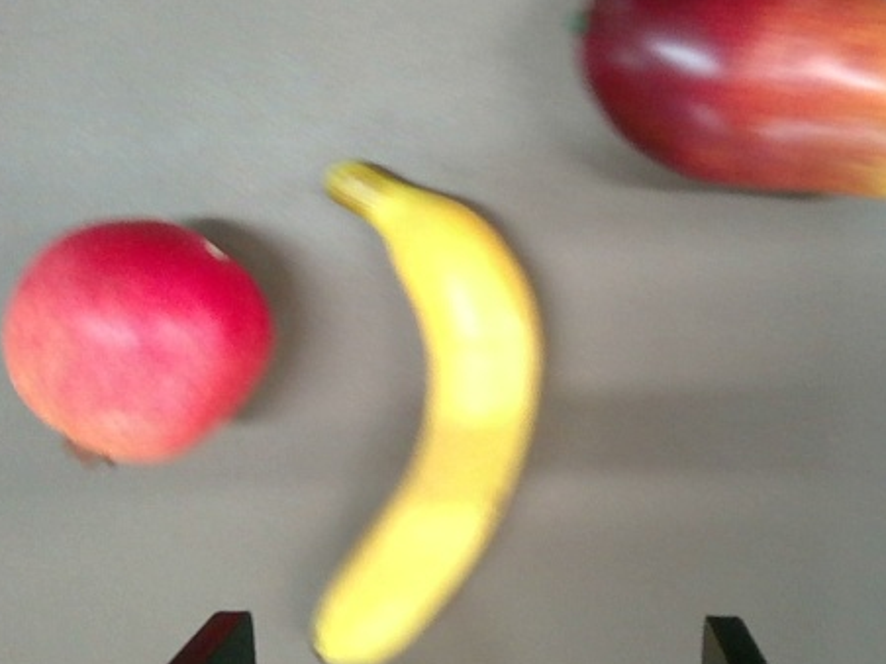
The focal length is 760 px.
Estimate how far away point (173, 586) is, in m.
0.32
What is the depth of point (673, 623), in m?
0.32
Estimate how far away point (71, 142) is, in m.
0.27
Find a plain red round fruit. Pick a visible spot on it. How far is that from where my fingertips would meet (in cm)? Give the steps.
Where the fingertips would meet: at (478, 655), depth ≈ 16.4 cm
Plain red round fruit: at (136, 343), depth ≈ 22.4 cm
Forward = object depth - fingertip depth = 22.4 - 16.4 = 6.0 cm
Right of the fingertips ≈ -10.5 cm
Down from the fingertips ≈ -7.0 cm
Distance = √(forward² + right² + down²) = √(6.0² + (-10.5)² + (-7.0)²) = 14.0 cm
